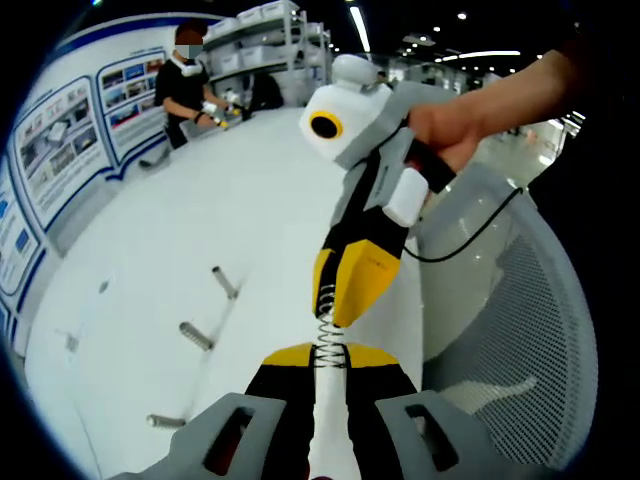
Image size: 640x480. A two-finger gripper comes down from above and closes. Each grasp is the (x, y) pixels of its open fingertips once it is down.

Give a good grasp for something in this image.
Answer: [[183, 353], [212, 320]]

